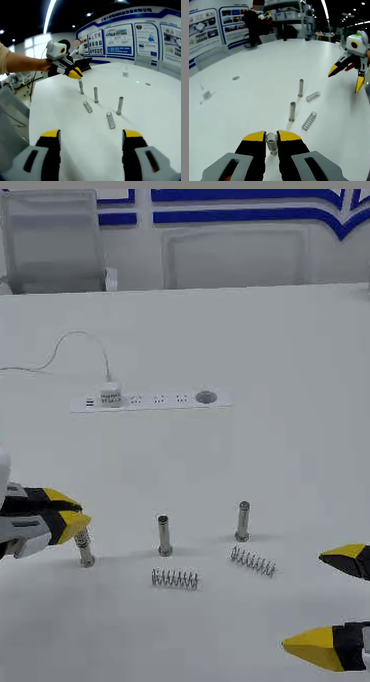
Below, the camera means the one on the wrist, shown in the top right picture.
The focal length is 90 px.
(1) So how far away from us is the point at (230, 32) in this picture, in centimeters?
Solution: About 169.9 cm.
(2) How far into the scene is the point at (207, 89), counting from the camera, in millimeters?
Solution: About 288 mm.
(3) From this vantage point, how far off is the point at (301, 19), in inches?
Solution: About 67.3 in.
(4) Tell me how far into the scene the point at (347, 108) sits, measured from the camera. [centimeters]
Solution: About 23.0 cm.
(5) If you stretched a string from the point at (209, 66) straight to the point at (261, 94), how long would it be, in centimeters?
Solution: About 79.1 cm.
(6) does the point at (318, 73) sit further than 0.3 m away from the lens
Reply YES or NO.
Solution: YES.
